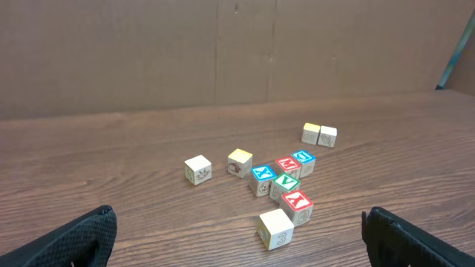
1. In OpenGL-style texture coordinates with v = 0 at the bottom of the image, which has the greater v, the whitish block at (240, 158) or the whitish wooden cube at (274, 223)?
the whitish block
2. Scanning this photo from top to bottom, which do you reach first, the whitish wooden cube at (274, 223) or the whitish block at (240, 158)?
the whitish block
